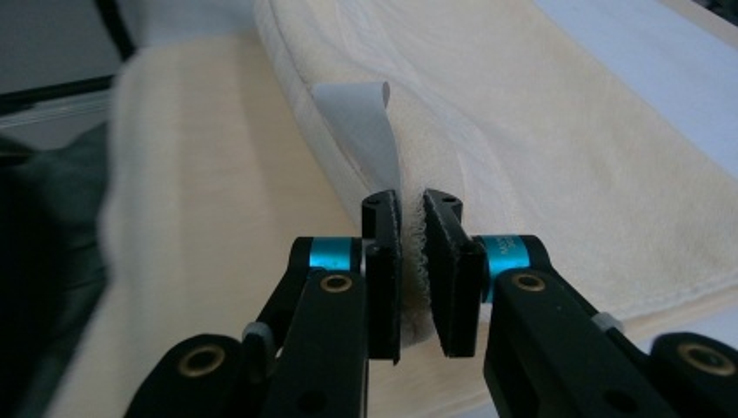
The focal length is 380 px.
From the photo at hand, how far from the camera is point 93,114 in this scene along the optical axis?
1.180 metres

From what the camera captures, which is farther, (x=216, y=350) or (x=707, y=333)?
(x=707, y=333)

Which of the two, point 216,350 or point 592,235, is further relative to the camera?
point 592,235

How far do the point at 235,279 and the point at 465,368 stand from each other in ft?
0.422

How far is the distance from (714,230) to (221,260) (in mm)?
295

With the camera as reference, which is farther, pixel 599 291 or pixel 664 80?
pixel 664 80

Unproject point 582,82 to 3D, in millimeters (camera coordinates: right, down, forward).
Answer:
(177, -104, 312)

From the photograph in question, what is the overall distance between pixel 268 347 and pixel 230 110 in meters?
0.263

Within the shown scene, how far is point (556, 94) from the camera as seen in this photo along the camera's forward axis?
0.302 meters

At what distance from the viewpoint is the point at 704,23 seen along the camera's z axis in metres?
0.375

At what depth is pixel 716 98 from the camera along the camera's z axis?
30.1 cm

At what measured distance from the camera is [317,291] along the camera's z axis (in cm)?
6.7

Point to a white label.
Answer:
(366, 122)

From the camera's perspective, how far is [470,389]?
0.177 meters

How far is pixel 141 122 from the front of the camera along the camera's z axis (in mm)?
282

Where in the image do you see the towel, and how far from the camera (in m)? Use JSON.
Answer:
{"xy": [542, 131], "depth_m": 0.278}

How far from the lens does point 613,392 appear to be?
1.82 inches

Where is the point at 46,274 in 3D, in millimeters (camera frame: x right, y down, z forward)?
(-235, 48, 274)

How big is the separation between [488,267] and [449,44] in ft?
1.028
